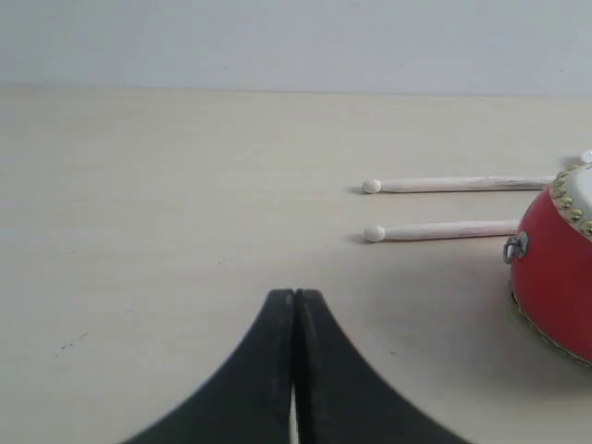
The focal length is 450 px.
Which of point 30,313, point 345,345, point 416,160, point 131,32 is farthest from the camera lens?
point 131,32

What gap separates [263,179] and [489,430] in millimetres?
301

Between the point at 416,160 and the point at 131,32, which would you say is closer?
the point at 416,160

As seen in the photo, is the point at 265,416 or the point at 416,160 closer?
the point at 265,416

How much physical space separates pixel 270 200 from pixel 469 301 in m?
0.203

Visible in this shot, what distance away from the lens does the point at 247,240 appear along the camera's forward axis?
40.1 centimetres

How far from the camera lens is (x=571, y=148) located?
570mm

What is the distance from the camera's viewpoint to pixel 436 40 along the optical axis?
64.9cm

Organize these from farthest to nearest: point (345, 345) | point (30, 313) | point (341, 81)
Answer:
1. point (341, 81)
2. point (30, 313)
3. point (345, 345)

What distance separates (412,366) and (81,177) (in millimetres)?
362

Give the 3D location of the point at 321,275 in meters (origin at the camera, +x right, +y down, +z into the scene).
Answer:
(0.022, 0.060, 0.371)

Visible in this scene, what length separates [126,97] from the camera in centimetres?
63.2

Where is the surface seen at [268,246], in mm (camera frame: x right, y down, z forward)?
(-22, 39, 396)

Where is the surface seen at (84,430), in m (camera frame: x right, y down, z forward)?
(-0.120, 0.131, 0.262)

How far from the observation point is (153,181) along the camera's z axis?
468mm

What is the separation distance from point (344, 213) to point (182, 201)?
158mm

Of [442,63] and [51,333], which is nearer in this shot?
[51,333]

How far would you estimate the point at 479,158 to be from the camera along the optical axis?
540 mm

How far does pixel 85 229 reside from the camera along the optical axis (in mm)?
403

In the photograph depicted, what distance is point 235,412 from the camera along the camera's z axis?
0.213 feet

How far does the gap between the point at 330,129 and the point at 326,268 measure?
0.841ft

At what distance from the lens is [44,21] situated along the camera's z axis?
23.62 inches
